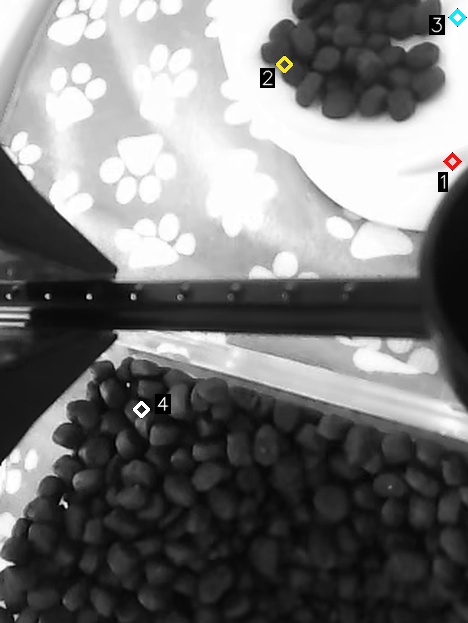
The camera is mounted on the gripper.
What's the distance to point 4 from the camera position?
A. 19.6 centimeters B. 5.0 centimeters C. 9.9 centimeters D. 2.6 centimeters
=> A
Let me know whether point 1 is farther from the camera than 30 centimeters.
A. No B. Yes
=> A
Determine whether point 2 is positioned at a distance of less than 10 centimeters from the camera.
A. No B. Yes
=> A
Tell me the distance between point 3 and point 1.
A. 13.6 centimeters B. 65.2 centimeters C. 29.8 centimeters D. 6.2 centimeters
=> D
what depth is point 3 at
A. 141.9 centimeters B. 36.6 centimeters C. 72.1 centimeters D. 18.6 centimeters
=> D
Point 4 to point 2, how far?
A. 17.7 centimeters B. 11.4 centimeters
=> B
